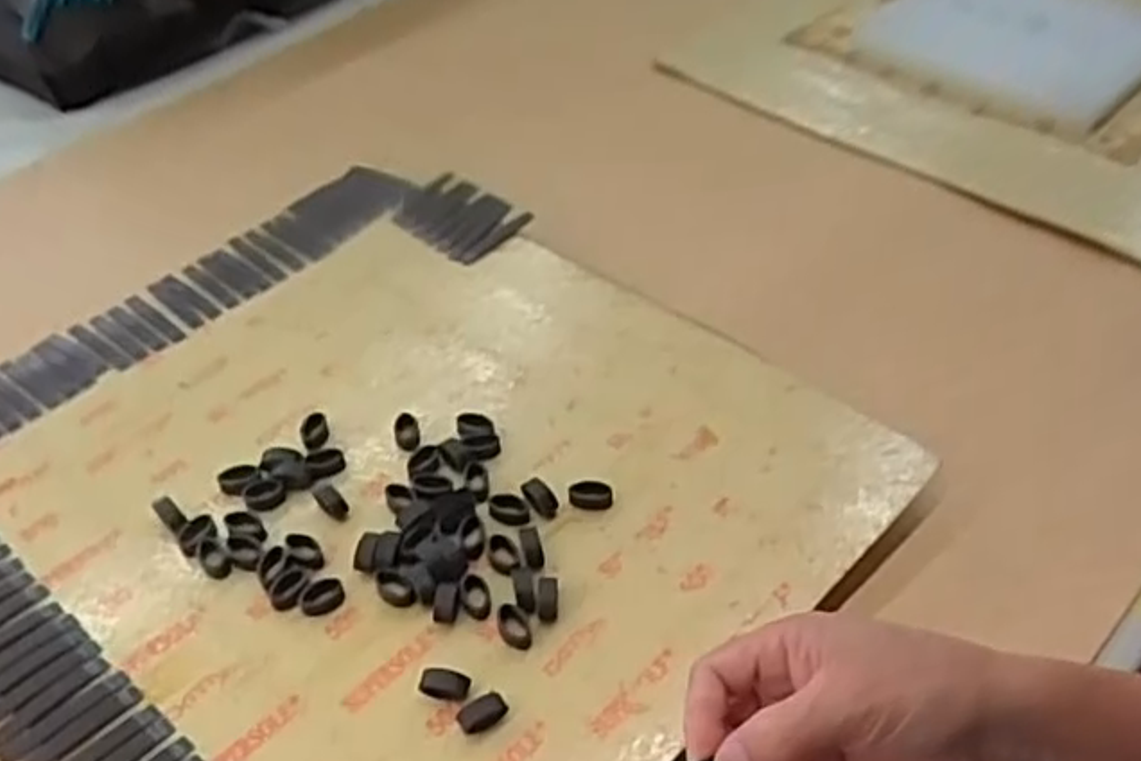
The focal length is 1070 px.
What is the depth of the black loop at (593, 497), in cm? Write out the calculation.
Edge pixels: (567, 495), (613, 495)
Physical span: about 2.4 cm
Span in the image = 613 - 567 = 46 px
Distance = focal length * physical span / span in the image = 1070 * 2.4 / 46 = 55.8 cm
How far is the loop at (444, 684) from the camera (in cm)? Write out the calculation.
Edge pixels: (420, 677), (470, 690)
Physical span: about 2.3 cm
Span in the image = sqrt((470 - 420)^2 + (690 - 677)^2) = 52 px
Distance = focal length * physical span / span in the image = 1070 * 2.3 / 52 = 47.3 cm
